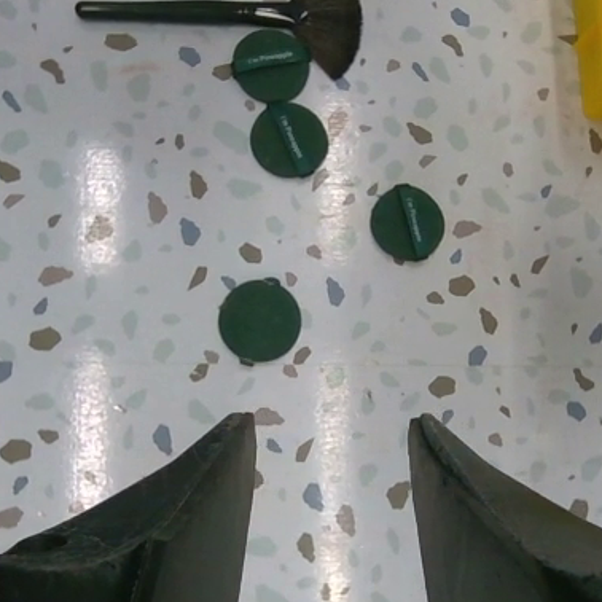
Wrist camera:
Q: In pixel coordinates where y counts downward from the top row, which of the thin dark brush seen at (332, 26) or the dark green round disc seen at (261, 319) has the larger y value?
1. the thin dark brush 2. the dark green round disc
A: 2
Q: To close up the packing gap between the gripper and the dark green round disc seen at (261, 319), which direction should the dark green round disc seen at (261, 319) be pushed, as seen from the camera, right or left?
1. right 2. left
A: 1
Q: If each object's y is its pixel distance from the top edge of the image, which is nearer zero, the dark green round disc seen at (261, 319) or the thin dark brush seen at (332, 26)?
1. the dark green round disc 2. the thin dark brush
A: 2
